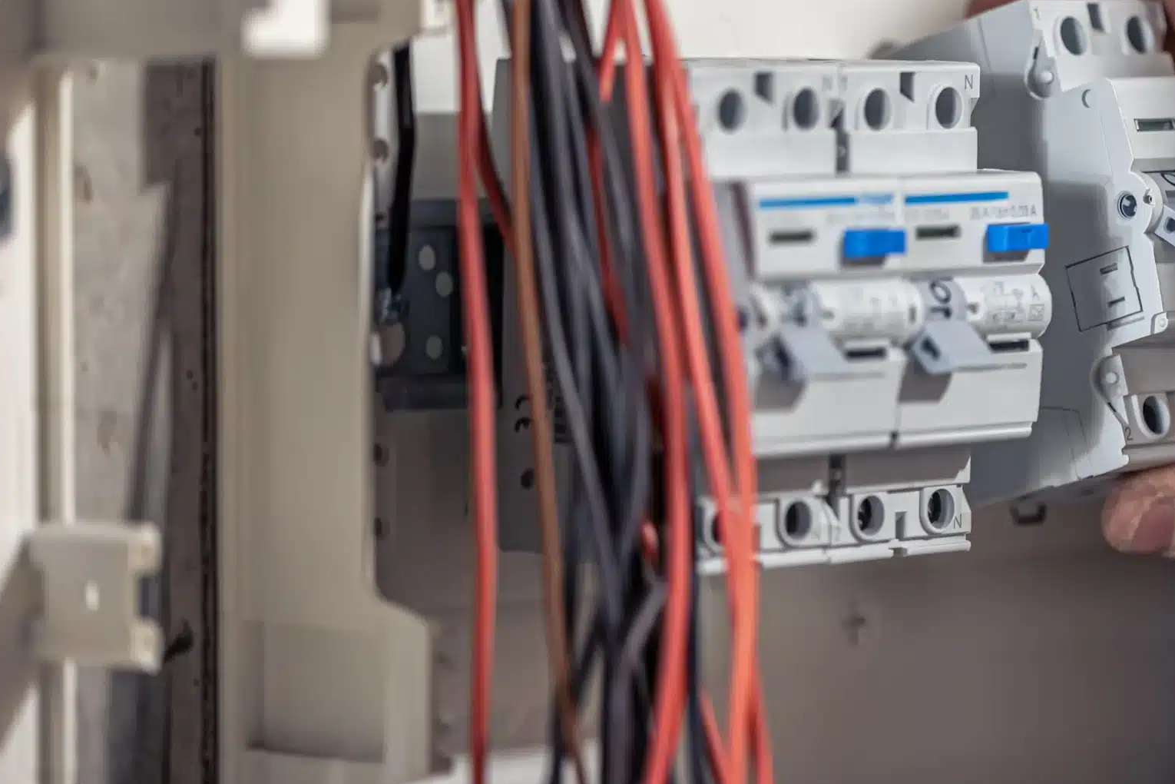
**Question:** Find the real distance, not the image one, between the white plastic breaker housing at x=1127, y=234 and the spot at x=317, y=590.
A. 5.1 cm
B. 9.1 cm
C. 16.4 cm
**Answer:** C

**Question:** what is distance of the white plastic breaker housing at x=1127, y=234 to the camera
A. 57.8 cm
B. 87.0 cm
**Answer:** A

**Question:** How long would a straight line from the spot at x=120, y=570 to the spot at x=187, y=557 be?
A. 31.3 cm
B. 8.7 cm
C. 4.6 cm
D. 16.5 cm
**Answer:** B

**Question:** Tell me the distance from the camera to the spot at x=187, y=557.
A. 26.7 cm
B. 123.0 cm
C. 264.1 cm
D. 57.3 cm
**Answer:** D

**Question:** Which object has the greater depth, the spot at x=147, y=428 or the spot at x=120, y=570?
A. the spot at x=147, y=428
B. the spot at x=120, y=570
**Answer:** A

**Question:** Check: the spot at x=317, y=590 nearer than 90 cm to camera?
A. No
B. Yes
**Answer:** B

